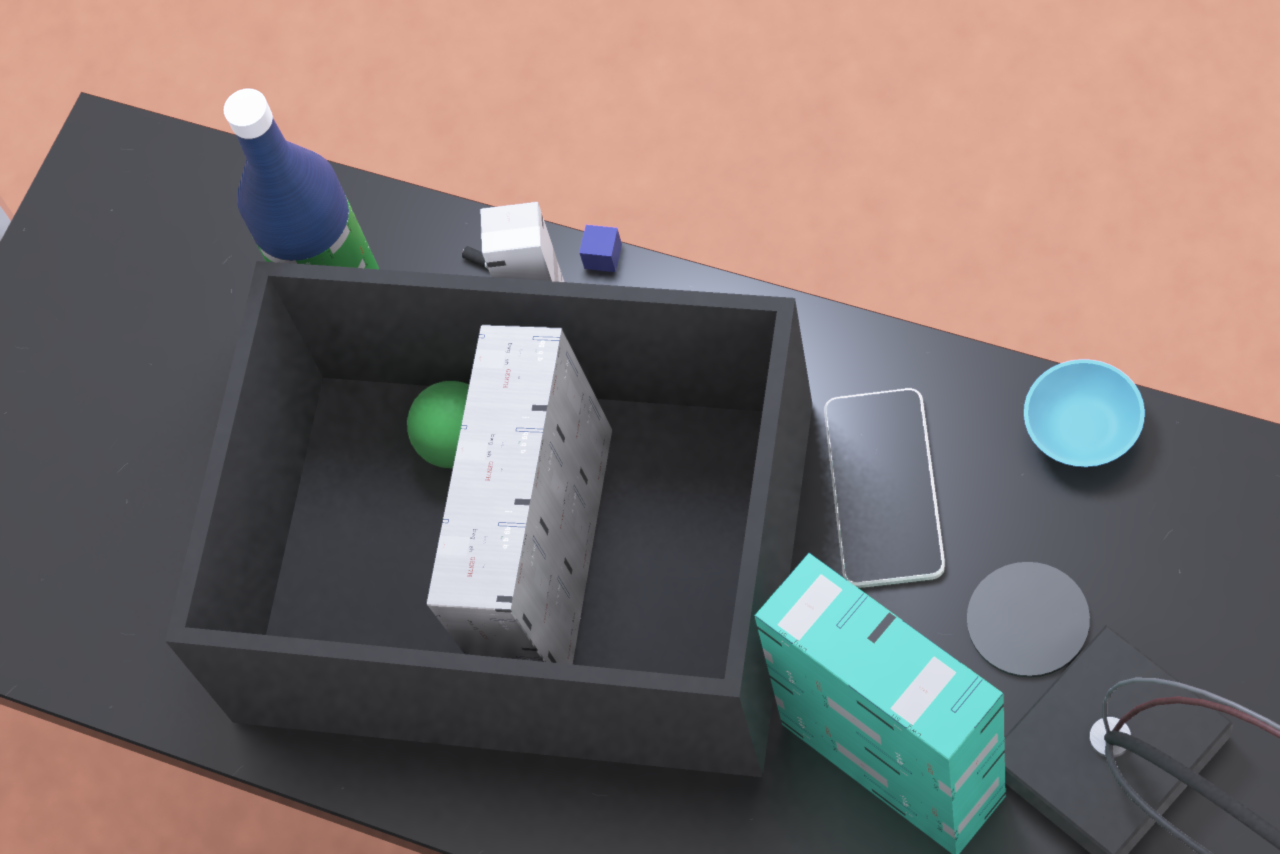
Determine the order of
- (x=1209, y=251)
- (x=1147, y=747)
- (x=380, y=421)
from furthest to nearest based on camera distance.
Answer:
1. (x=1209, y=251)
2. (x=380, y=421)
3. (x=1147, y=747)

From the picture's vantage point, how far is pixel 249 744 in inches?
75.44

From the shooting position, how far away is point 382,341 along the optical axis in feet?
6.441

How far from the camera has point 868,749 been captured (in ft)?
5.716

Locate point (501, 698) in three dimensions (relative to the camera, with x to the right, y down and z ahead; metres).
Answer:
(-0.095, 0.187, 1.778)

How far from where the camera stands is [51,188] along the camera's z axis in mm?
2157

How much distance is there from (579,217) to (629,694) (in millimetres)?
1294

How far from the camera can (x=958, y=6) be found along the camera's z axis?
300.7 centimetres

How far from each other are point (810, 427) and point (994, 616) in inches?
8.21

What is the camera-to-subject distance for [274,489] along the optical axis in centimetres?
194.3

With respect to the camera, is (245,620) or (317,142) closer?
(245,620)

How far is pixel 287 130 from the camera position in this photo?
305.7cm

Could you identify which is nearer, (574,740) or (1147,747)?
(1147,747)

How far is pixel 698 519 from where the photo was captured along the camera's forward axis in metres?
1.944

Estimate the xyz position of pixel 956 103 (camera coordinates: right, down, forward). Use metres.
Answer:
(0.362, -0.370, 2.950)

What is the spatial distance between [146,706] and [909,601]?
0.577 m

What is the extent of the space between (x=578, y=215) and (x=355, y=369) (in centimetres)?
96.9
